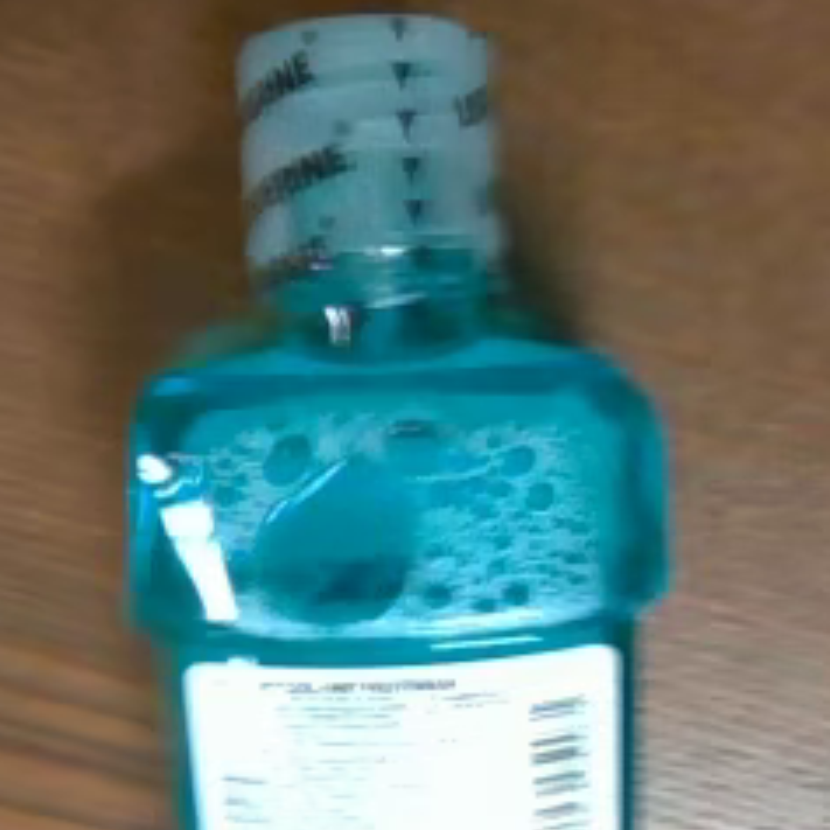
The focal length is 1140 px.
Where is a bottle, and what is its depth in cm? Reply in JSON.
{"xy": [397, 495], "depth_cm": 13.8}
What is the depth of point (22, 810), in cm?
18.7
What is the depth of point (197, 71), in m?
0.16
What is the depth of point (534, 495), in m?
0.14
